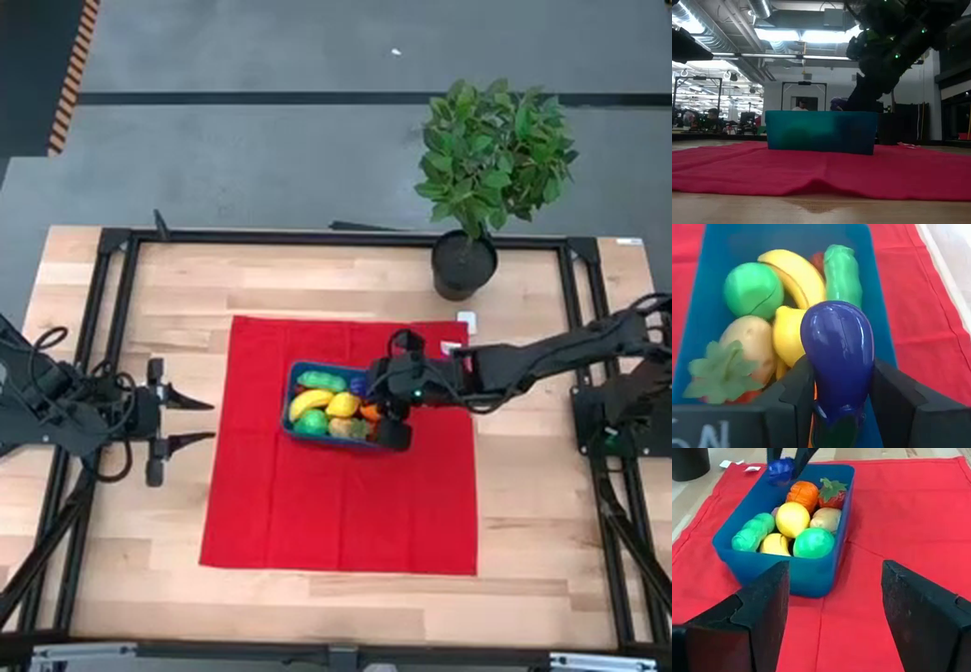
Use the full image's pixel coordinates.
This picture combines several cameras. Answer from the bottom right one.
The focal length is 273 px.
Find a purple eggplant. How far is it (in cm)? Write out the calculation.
Position in the image: (778, 471)
Endpoints: (768, 471), (794, 471)
Size in the image = 794 - 768 = 26 px
Real size: about 3.0 cm
Depth = focal length * real size / size in the image = 273 * 3.0 / 26 = 31.5 cm
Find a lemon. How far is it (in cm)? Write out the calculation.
Position in the image: (791, 518)
Endpoints: (778, 529), (804, 508)
Size in the image = sqrt((804 - 778)^2 + (529 - 508)^2) = 33 px
Real size: about 4.2 cm
Depth = focal length * real size / size in the image = 273 * 4.2 / 33 = 34.7 cm
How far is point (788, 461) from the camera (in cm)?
32.6
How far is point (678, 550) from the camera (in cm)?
37.1
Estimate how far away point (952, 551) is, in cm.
31.2
